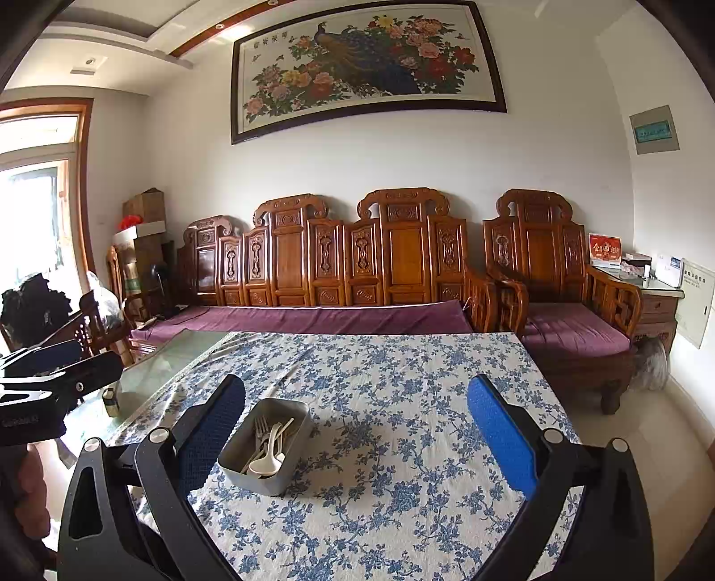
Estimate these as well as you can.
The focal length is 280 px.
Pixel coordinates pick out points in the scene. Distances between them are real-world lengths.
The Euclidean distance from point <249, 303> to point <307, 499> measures 1.56 meters.
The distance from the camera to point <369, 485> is 0.38 meters.
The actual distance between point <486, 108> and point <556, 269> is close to 1.03 meters.
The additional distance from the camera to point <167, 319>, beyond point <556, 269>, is 0.27 meters.
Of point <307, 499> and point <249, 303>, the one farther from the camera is point <249, 303>.
